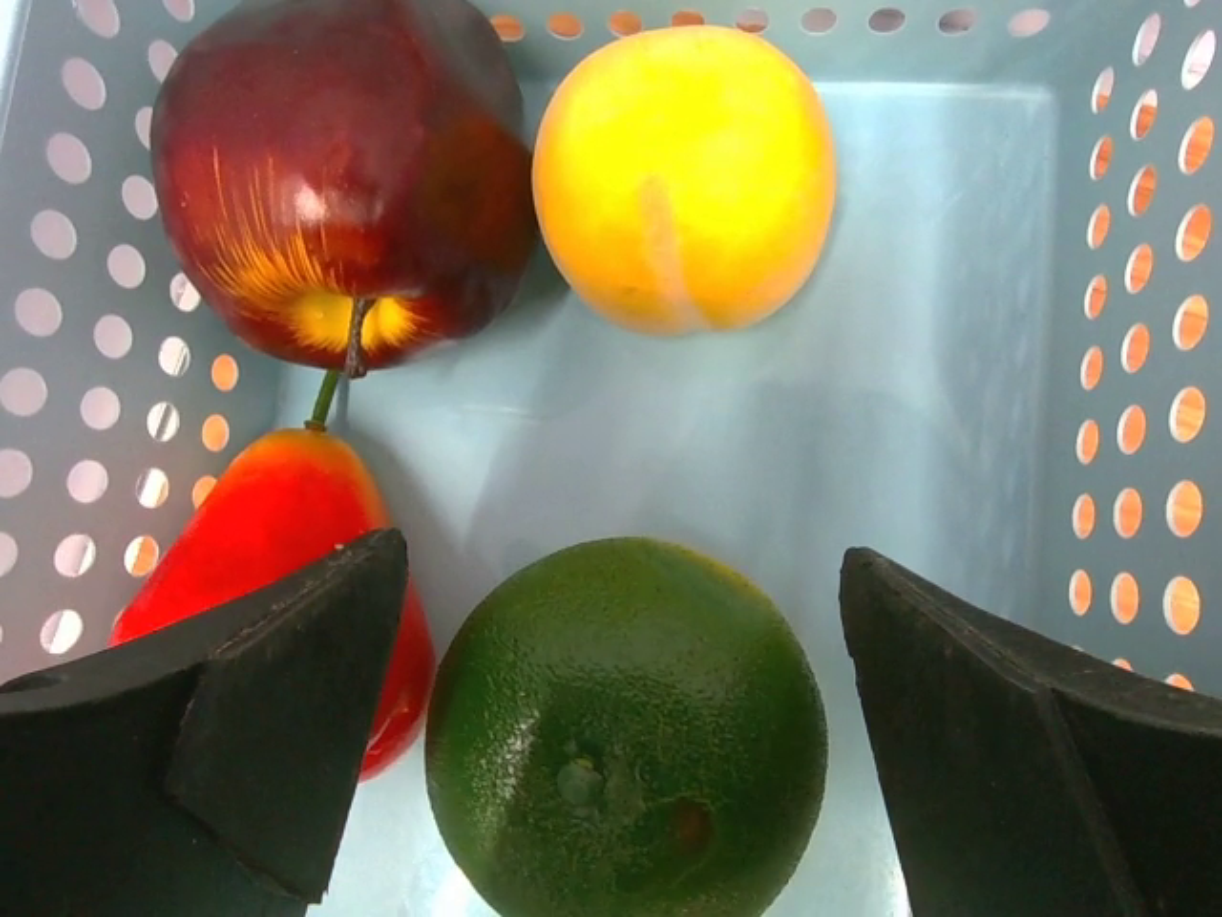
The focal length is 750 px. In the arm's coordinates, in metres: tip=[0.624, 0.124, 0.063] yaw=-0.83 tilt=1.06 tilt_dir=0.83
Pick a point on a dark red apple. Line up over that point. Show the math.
Dark red apple: at (346, 182)
Going straight down, the gripper lands at: (618, 558)
Gap right in the image ≈ -0.040 m
Gap up in the image ≈ 0.060 m
Image right, in the arm's axes = (cos(yaw), sin(yaw)) = (cos(-0.83), sin(-0.83)) = (0.675, -0.738)
Image up, in the arm's axes = (-sin(yaw), cos(yaw)) = (0.738, 0.675)
Move = gap right × image right + gap up × image up = -0.040 × (0.675, -0.738) + 0.060 × (0.738, 0.675) = (0.017, 0.070) m
Target = tip + move = (0.624, 0.124) + (0.017, 0.070) = (0.641, 0.194) m
Distance to move = √(0.017² + 0.070²) = 0.072 m
Lined up before the move (within 0.02 m)? 0.072 ≥ 0.02, so no
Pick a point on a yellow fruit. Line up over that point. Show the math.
Yellow fruit: at (684, 172)
Going straight down, the gripper lands at: (618, 558)
Gap right in the image ≈ 0.016 m
Gap up in the image ≈ 0.063 m
Image right, in the arm's axes = (cos(yaw), sin(yaw)) = (cos(-0.83), sin(-0.83)) = (0.675, -0.738)
Image up, in the arm's axes = (-sin(yaw), cos(yaw)) = (0.738, 0.675)
Move = gap right × image right + gap up × image up = 0.016 × (0.675, -0.738) + 0.063 × (0.738, 0.675) = (0.057, 0.031) m
Target = tip + move = (0.624, 0.124) + (0.057, 0.031) = (0.681, 0.155) m
Distance to move = √(0.057² + 0.031²) = 0.065 m
Lined up before the move (within 0.02 m)? 0.065 ≥ 0.02, so no
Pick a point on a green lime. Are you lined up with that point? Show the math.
Green lime: at (629, 725)
Going straight down, the gripper lands at: (618, 558)
Gap right in the image ≈ 0.008 m
Gap up in the image ≈ -0.027 m
Image right, in the arm's axes = (cos(yaw), sin(yaw)) = (cos(-0.83), sin(-0.83)) = (0.675, -0.738)
Image up, in the arm's axes = (-sin(yaw), cos(yaw)) = (0.738, 0.675)
Move = gap right × image right + gap up × image up = 0.008 × (0.675, -0.738) + (-0.027) × (0.738, 0.675) = (-0.015, -0.024) m
Target = tip + move = (0.624, 0.124) + (-0.015, -0.024) = (0.609, 0.100) m
Distance to move = √((-0.015)² + (-0.024)²) = 0.028 m
Lined up (within 0.02 m)? 0.028 ≥ 0.02, so no
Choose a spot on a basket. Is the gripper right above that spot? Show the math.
Basket: at (1148, 384)
Going straight down, the gripper lands at: (618, 558)
Gap right in the image ≈ 0.094 m
Gap up in the image ≈ 0.030 m
Image right, in the arm's axes = (cos(yaw), sin(yaw)) = (cos(-0.83), sin(-0.83)) = (0.675, -0.738)
Image up, in the arm's axes = (-sin(yaw), cos(yaw)) = (0.738, 0.675)
Move = gap right × image right + gap up × image up = 0.094 × (0.675, -0.738) + 0.030 × (0.738, 0.675) = (0.086, -0.049) m
Target = tip + move = (0.624, 0.124) + (0.086, -0.049) = (0.710, 0.075) m
Distance to move = √(0.086² + (-0.049)²) = 0.099 m
Lined up (within 0.02 m)? 0.099 ≥ 0.02, so no
